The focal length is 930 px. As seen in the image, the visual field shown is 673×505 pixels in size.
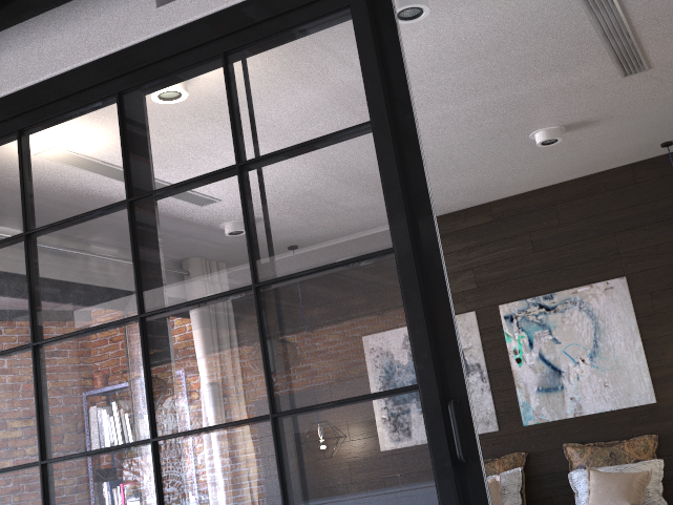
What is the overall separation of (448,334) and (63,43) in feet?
5.54

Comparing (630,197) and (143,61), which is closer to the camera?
(143,61)

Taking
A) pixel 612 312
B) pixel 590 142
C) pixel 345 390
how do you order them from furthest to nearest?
pixel 612 312
pixel 590 142
pixel 345 390

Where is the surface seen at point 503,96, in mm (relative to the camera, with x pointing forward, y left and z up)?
(4799, -871, 816)

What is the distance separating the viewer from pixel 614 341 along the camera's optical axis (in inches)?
250

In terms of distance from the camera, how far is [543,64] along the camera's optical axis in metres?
4.47

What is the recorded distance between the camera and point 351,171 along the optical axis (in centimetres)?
266

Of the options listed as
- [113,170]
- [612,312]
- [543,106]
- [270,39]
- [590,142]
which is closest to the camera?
[270,39]

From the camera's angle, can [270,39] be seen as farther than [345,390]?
Yes

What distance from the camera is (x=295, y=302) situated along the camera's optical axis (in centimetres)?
268

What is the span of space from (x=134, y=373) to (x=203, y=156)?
0.70 meters

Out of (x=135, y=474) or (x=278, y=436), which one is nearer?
(x=278, y=436)

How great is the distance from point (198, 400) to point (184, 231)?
0.52m

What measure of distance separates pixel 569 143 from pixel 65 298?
3685mm

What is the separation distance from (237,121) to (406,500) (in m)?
1.22

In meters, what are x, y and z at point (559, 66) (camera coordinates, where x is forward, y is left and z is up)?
(4.52, -1.10, 0.92)

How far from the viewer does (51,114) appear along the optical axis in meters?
3.18

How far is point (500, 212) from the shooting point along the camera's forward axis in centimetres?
684

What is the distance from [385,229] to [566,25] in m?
1.97

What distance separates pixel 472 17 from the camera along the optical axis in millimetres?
3846

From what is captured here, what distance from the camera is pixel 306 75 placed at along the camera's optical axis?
2768 millimetres

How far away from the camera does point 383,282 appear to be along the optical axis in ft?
8.42

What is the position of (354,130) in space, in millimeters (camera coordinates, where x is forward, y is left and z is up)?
(2669, -52, 351)
